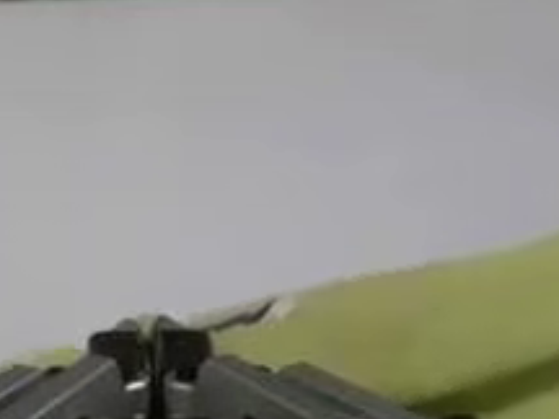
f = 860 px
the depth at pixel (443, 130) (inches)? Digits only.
17.7

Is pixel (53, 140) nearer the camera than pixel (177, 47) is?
yep

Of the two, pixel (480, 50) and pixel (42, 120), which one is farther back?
pixel (480, 50)

